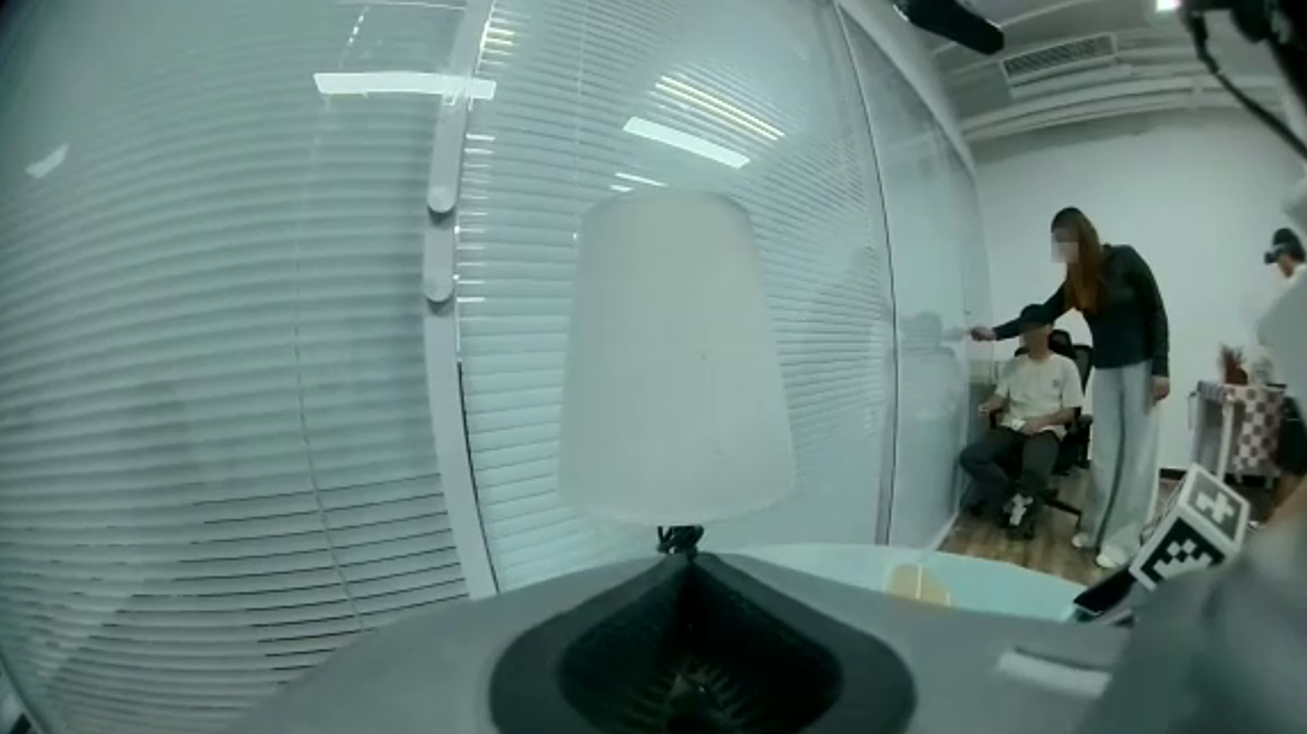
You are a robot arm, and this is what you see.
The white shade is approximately 112 millimetres in width.
